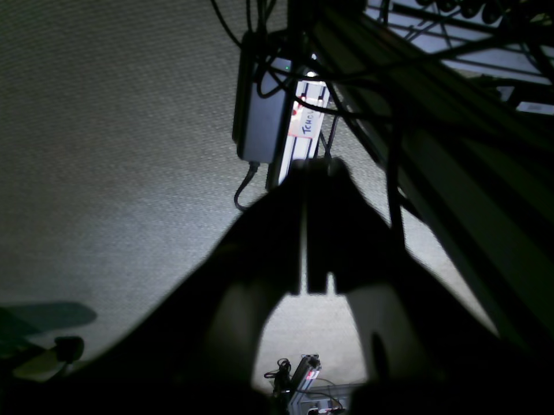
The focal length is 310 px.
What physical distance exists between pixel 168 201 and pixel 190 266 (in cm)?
21.7

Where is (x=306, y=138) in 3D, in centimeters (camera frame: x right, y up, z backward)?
(5.6, 12.7, -58.0)

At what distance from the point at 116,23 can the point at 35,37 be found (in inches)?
4.85

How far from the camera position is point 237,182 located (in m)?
0.703

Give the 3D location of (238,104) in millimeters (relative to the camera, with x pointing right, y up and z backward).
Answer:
(-67, 184, -577)

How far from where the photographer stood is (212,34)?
0.522 meters

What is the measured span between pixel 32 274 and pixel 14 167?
0.319m

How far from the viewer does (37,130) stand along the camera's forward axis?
0.613m

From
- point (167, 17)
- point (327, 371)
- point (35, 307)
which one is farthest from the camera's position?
point (327, 371)

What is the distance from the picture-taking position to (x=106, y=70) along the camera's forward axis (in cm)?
55.2

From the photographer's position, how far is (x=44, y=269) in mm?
831

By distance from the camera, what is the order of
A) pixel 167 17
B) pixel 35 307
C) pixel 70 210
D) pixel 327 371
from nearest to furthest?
pixel 167 17
pixel 70 210
pixel 35 307
pixel 327 371

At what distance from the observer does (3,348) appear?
99.2cm

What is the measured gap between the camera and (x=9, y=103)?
0.581 meters

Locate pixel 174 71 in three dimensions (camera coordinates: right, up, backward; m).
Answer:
(-0.170, 0.229, -0.556)

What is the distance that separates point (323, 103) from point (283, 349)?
1.024 meters

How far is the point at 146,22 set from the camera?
20.11 inches

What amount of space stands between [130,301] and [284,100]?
2.386ft

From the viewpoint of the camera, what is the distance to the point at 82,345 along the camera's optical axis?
1003 mm

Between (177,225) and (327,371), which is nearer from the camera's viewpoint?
(177,225)

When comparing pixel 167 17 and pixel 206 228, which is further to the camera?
pixel 206 228

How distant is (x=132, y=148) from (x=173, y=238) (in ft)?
0.795

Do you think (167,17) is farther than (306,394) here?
No
